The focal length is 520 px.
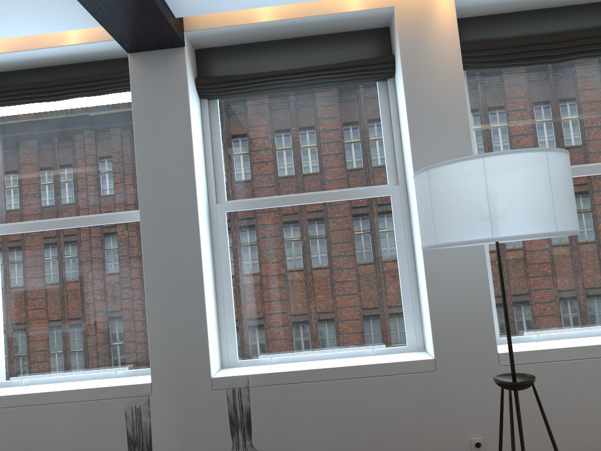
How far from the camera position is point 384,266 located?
3.69 metres

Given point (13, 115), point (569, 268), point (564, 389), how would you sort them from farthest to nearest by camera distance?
1. point (13, 115)
2. point (569, 268)
3. point (564, 389)

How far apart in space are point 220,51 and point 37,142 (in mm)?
1551

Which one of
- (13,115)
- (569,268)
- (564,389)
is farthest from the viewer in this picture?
(13,115)

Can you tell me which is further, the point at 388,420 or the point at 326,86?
the point at 326,86

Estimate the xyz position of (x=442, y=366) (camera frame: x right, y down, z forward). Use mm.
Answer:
(899, 892, 3288)

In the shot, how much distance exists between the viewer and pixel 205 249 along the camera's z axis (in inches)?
139

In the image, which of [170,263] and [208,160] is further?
[208,160]

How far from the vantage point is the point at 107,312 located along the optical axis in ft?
12.4

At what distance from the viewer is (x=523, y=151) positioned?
2131 mm

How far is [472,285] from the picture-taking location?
331 centimetres

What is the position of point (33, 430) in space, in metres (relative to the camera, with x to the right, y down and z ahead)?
(-1.75, 1.34, 3.40)

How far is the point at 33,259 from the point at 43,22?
1667 mm

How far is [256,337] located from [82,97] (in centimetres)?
223

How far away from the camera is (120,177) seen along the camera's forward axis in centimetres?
388

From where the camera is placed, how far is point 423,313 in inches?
139

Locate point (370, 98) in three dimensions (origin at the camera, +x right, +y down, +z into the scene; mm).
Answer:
(515, -928, 3820)

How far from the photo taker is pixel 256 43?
3.81 m

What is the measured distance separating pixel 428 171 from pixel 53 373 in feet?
10.0

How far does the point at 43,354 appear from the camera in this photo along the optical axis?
12.4 ft

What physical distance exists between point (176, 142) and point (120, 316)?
1333 millimetres

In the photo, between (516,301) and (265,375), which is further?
(516,301)

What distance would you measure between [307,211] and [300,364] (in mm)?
1067
